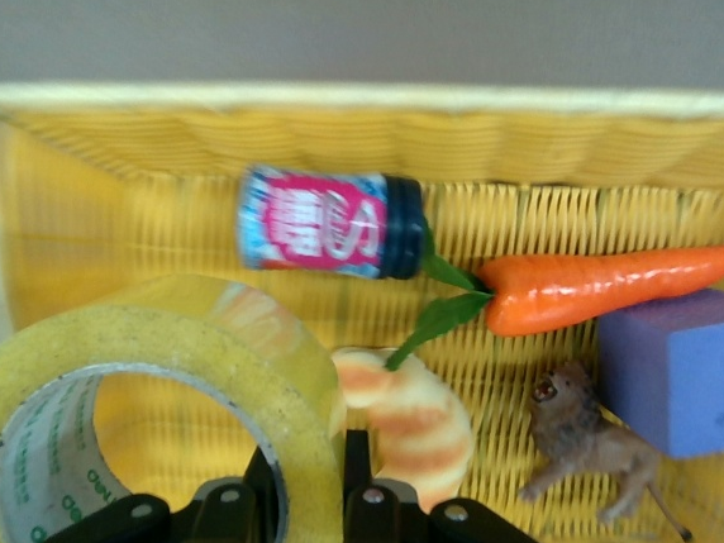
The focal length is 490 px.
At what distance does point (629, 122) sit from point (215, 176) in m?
0.18

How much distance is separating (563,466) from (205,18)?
0.950 ft

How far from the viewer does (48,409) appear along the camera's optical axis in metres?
0.14

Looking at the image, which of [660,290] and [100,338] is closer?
[100,338]

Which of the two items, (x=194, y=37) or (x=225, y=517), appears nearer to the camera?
(x=225, y=517)

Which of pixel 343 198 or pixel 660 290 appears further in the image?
pixel 660 290

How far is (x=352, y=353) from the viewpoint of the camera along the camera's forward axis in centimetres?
25.7

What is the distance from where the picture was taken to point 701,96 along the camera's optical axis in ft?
0.61

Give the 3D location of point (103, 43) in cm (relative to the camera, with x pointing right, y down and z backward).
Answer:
(-12.4, -10.9, -23.1)

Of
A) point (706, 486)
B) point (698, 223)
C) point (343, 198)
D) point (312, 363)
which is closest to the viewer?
point (312, 363)

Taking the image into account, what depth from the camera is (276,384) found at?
0.397ft

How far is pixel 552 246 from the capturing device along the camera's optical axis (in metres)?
0.26

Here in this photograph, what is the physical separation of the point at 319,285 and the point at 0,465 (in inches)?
6.31

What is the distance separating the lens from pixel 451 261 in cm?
25.9

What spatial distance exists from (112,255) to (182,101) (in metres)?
0.11

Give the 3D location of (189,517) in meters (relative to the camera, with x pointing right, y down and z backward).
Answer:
(-0.041, 0.058, -0.113)

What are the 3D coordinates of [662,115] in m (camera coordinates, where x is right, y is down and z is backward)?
(0.115, -0.060, -0.191)

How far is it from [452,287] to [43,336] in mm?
194

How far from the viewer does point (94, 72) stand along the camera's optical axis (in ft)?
0.77

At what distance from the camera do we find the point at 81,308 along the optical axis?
0.12 m

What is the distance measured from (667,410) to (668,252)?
0.251 ft

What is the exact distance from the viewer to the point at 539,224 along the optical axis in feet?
0.84

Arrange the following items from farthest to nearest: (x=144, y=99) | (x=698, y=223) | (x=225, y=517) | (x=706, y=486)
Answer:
(x=706, y=486) > (x=698, y=223) > (x=144, y=99) > (x=225, y=517)
